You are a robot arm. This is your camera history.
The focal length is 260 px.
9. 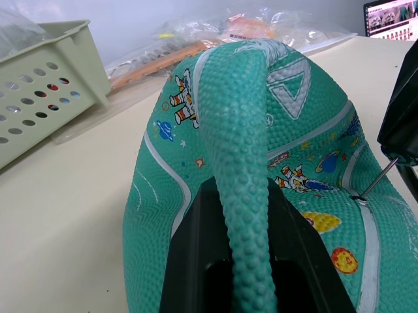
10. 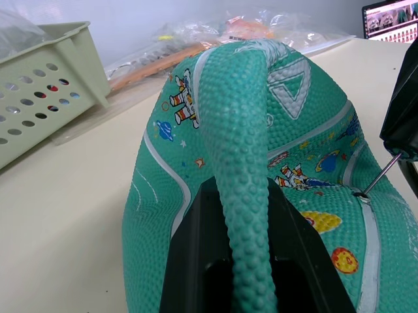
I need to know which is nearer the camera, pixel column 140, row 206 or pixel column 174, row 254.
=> Pixel column 174, row 254.
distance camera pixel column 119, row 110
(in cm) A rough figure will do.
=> ~40 centimeters.
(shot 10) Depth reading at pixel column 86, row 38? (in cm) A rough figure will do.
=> ~35 centimeters.
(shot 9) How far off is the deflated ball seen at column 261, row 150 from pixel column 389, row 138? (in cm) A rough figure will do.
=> ~9 centimeters.
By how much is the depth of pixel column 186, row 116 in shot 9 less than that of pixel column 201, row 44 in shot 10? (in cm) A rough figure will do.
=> 40 centimeters.
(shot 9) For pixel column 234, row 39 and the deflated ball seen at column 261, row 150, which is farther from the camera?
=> Pixel column 234, row 39.
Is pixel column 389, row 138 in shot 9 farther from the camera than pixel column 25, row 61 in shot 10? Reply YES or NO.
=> NO.
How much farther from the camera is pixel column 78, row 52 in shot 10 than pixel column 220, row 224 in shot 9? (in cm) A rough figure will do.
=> 28 centimeters.
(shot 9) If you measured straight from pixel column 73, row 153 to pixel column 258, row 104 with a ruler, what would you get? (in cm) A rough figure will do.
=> ~32 centimeters.
